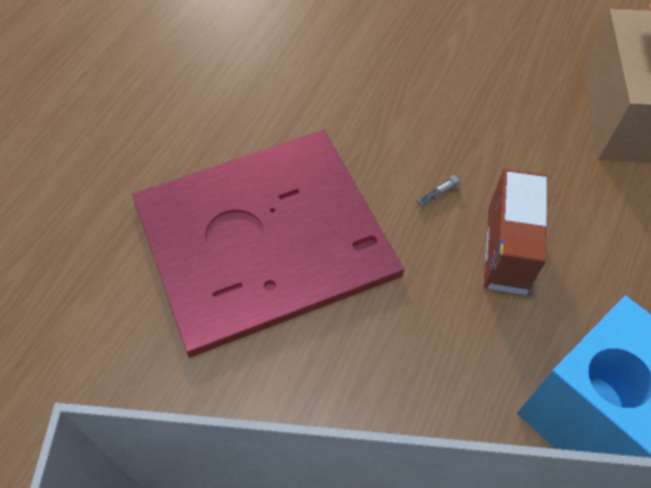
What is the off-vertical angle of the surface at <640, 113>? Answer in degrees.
0 deg

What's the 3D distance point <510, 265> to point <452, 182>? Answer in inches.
3.5 inches

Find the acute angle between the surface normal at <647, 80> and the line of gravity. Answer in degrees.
0 deg

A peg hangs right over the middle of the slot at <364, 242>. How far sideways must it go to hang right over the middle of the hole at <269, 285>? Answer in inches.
2.8 inches

